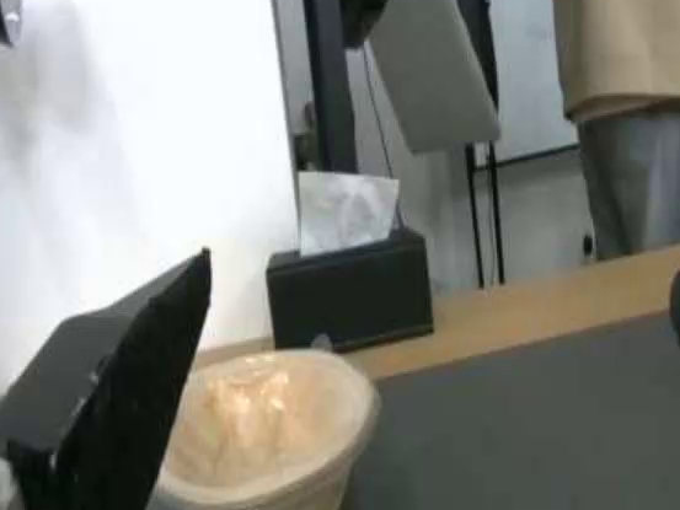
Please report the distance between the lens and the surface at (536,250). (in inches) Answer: 120.9
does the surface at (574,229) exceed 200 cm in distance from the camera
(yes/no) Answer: Yes.
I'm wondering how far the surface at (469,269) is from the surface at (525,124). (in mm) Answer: 641
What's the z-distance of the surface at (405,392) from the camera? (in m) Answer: 0.587
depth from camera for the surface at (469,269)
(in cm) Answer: 315.3
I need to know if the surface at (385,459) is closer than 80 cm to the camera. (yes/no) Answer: Yes.
